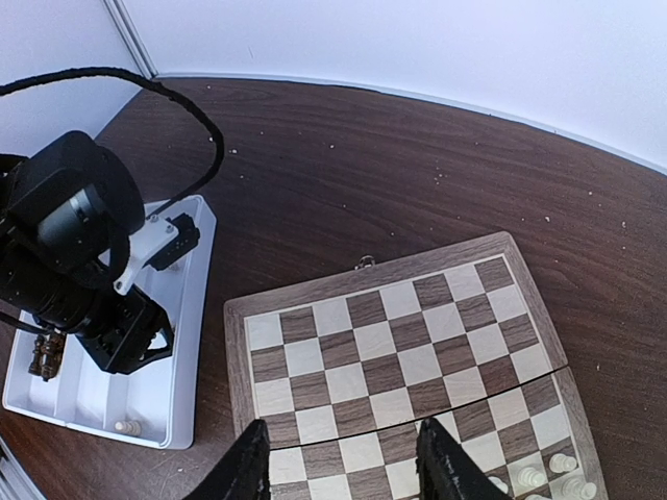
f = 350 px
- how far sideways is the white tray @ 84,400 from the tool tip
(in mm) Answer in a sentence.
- The lateral shift required before the jaws line up with the white tray @ 84,400 is 288 mm left.
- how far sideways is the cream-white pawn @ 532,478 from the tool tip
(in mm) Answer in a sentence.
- The lateral shift required before the jaws line up with the cream-white pawn @ 532,478 is 150 mm right.
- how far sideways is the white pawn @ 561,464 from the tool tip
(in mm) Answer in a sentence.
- The lateral shift required before the jaws line up with the white pawn @ 561,464 is 171 mm right.
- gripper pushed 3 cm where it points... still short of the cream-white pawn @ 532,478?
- yes
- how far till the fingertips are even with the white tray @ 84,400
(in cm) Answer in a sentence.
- Looking down the gripper's axis, the fingertips are behind the white tray @ 84,400 by 14.4 cm.
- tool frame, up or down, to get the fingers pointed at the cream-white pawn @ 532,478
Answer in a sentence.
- In the gripper's own frame, pointing straight at the cream-white pawn @ 532,478 requires the gripper to move down.
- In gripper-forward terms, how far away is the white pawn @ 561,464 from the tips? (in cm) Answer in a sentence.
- Only counting the approach direction, the white pawn @ 561,464 is forward of the fingertip plane by 5.5 cm.
